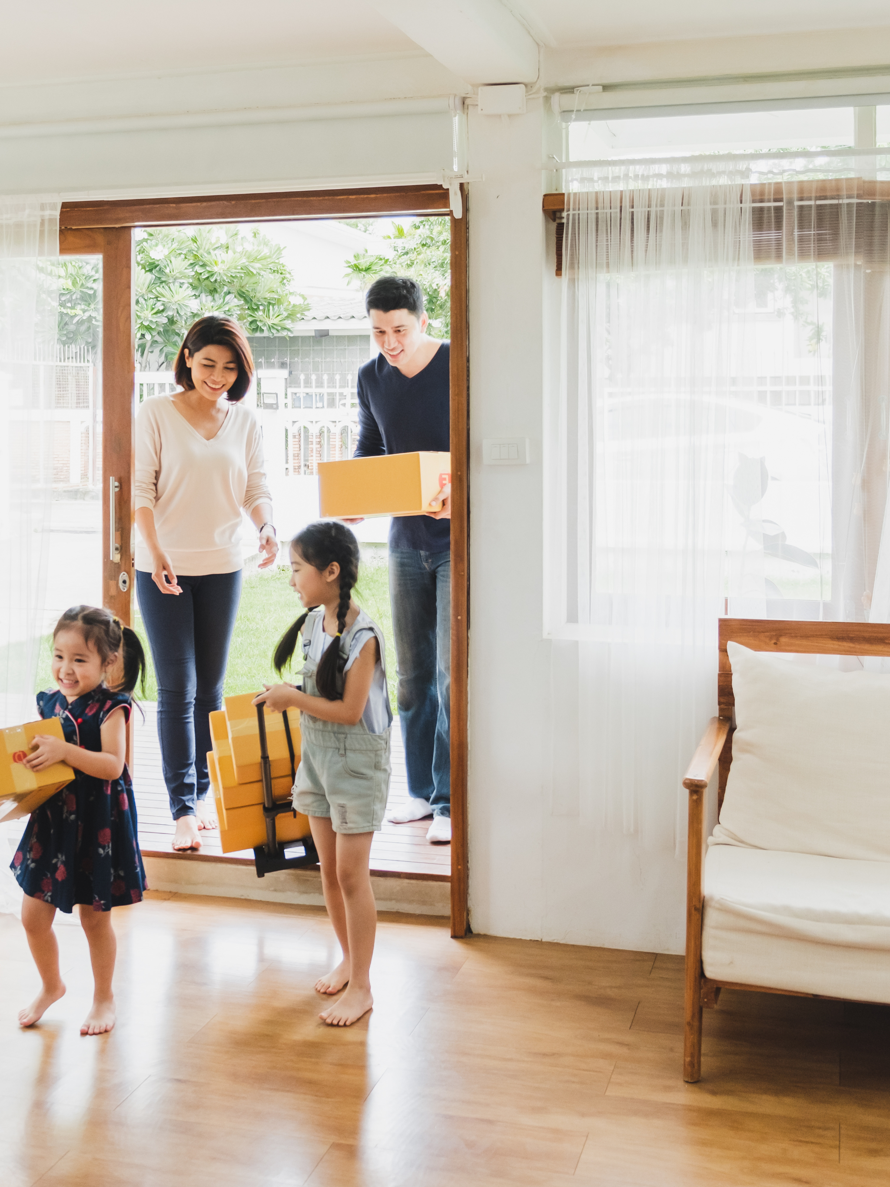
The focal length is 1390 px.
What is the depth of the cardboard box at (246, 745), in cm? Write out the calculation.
Endpoints: (251, 692), (251, 782)
Actual span ~ 22.3 cm
Span in the image = 782 - 692 = 90 px
Depth = focal length * actual span / span in the image = 1390 * 22.3 / 90 = 344.4 cm
